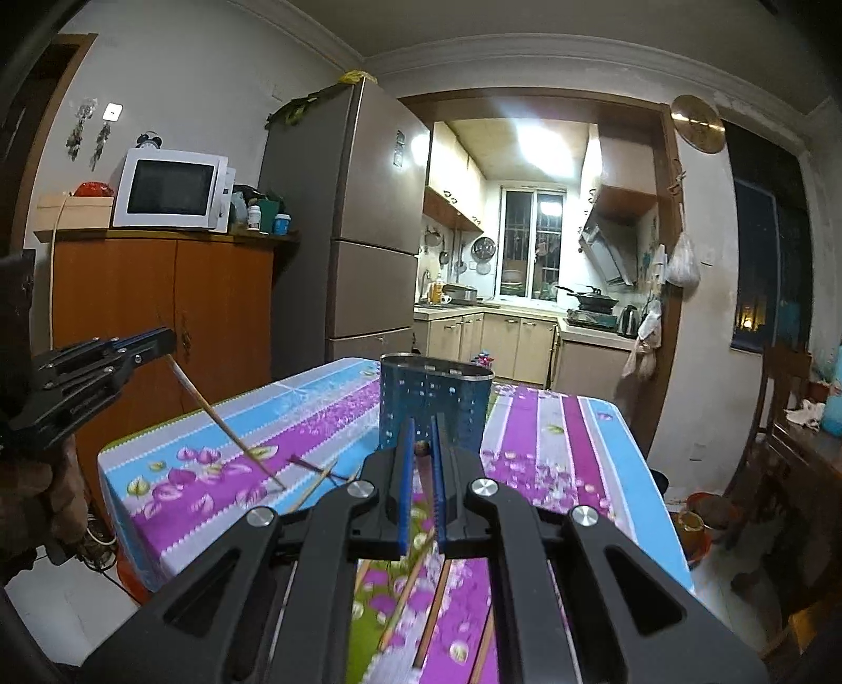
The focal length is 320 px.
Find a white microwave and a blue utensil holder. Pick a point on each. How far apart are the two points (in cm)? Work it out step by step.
White microwave: at (173, 188), depth ≈ 64.1 cm
Blue utensil holder: at (419, 388), depth ≈ 39.8 cm
Difference in the image plane ≈ 88.4 cm
Depth difference = 64.1 − 39.8 = 24.3 cm
Straight-line distance = √(difference in the image plane² + depth difference²) = √(88.4² + 24.3²) = 91.7 cm
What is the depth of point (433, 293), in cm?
323.2
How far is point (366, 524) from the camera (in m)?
0.070
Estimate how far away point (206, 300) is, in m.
0.851
